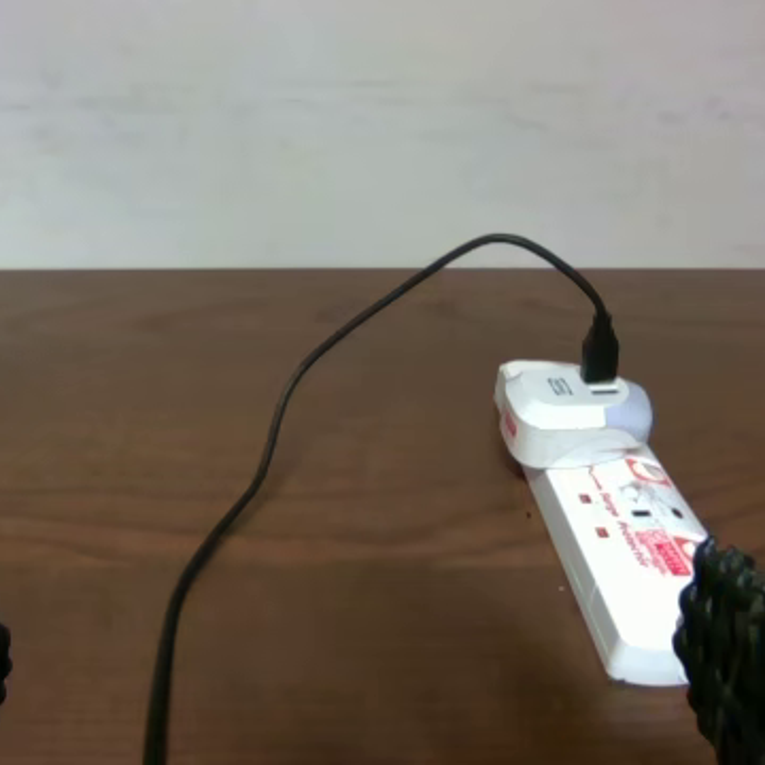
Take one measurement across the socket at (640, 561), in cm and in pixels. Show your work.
Actual size ≈ 6.5 cm
Opposite edges: (575, 588), (707, 534)
Size in pixels = √((707 − 575)² + (588 − 534)²) = 143 px
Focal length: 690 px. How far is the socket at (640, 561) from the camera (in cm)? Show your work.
Depth = focal length × actual size ÷ size in pixels = 690 × 6.5 ÷ 143 = 31.4 cm
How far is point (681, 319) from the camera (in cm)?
53.7
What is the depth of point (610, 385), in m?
0.343
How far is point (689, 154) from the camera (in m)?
0.571
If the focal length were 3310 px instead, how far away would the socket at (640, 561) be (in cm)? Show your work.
Depth = focal length × actual size ÷ size in pixels = 3310 × 6.5 ÷ 143 = 150.5 cm
